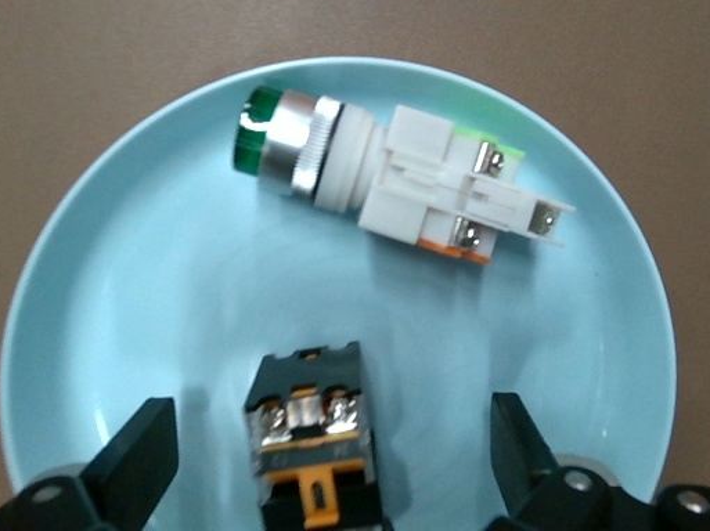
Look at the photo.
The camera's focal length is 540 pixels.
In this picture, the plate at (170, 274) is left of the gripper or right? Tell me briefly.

Should be left.

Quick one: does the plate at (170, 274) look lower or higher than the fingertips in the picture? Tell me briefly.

In the picture, the plate at (170, 274) appears higher than the fingertips.

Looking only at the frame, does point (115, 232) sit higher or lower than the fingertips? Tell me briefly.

Point (115, 232) is higher in the frame.

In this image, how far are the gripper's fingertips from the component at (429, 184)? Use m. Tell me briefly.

0.080 m.

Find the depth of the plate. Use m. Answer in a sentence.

It's 0.157 m away.

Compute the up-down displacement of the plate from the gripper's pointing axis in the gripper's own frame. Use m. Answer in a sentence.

The plate is 0.042 m up.

